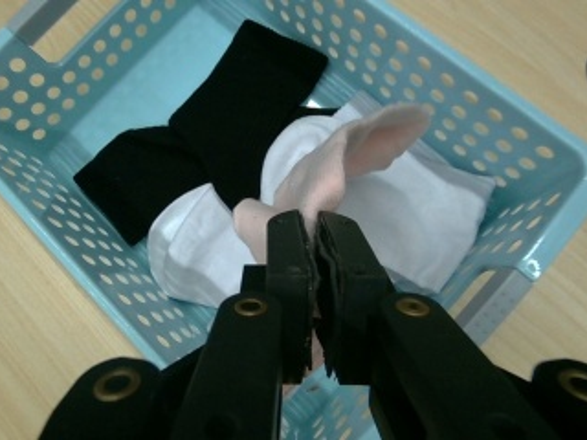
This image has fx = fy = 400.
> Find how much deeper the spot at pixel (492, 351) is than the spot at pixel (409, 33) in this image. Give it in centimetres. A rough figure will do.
5 cm
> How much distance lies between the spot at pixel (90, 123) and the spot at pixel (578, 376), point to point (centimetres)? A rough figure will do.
32 cm
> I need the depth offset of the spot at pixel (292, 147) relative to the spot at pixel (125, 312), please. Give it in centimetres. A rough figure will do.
6 cm
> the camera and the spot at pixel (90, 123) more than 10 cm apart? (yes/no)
yes
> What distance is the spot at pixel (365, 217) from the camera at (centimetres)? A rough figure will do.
24 cm
